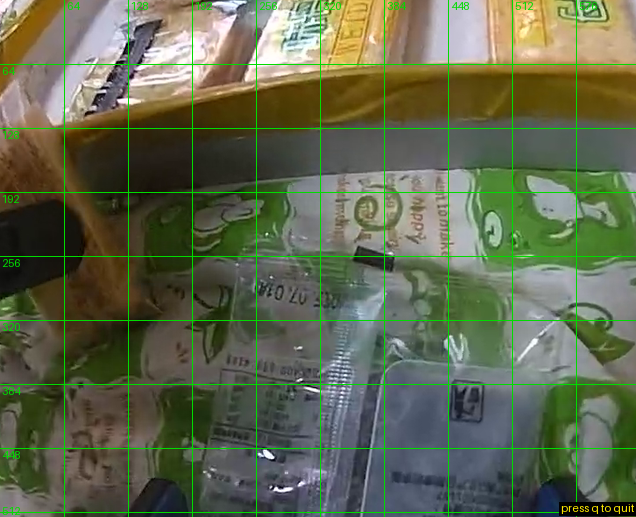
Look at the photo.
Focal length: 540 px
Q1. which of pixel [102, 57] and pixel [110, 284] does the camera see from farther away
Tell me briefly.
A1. I think pixel [102, 57].

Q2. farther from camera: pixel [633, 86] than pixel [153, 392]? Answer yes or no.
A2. no

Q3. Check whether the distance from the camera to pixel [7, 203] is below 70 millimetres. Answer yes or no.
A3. no

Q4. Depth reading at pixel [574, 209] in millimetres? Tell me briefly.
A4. I'd estimate 128 millimetres.

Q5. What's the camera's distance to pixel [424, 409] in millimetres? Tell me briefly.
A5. Roughly 102 millimetres.

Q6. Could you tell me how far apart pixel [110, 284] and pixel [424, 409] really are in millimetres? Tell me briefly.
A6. 93 millimetres or so.

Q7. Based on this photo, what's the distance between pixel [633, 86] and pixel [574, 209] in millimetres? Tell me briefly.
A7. That's roughly 37 millimetres.

